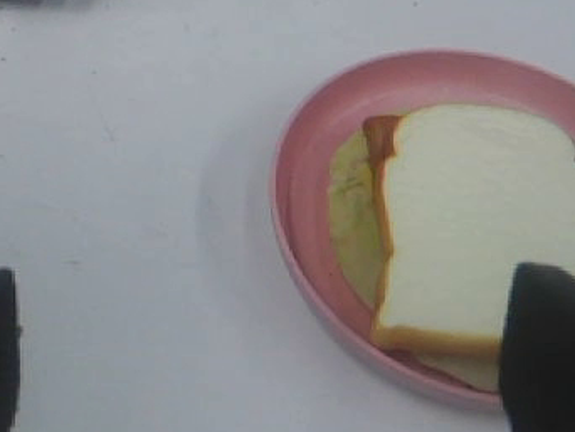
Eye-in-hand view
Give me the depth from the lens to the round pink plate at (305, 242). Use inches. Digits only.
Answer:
16.0
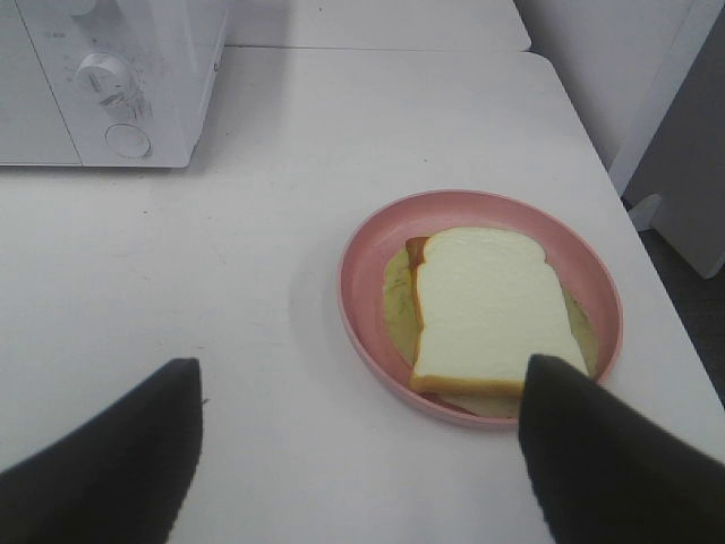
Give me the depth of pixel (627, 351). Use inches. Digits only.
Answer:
16.0
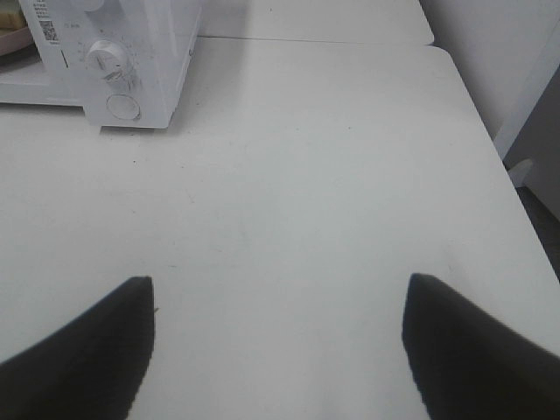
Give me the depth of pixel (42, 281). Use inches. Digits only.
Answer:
15.2
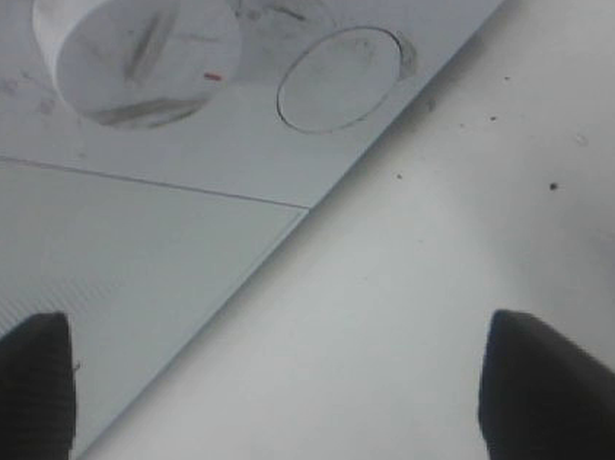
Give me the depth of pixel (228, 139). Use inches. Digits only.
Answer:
6.9
